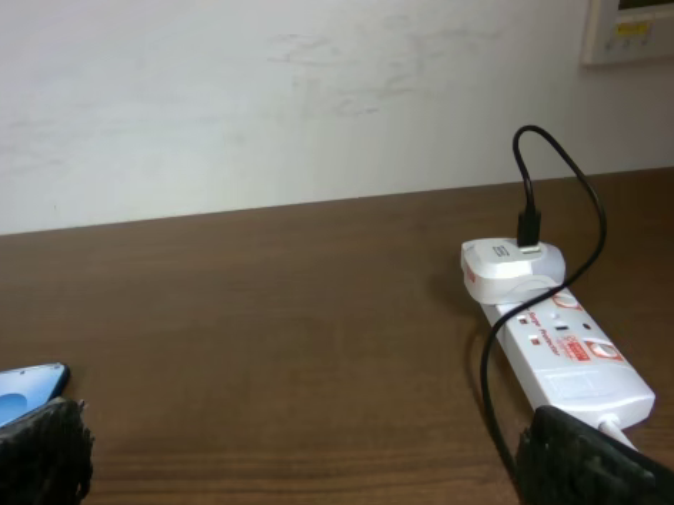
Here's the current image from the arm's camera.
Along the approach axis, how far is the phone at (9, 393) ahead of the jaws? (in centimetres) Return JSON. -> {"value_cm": 20.4}
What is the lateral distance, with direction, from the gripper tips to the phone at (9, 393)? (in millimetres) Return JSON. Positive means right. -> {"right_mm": -231}
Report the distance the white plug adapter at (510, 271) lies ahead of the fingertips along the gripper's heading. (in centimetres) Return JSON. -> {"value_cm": 23.6}
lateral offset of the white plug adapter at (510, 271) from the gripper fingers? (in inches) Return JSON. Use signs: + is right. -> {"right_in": 5.8}
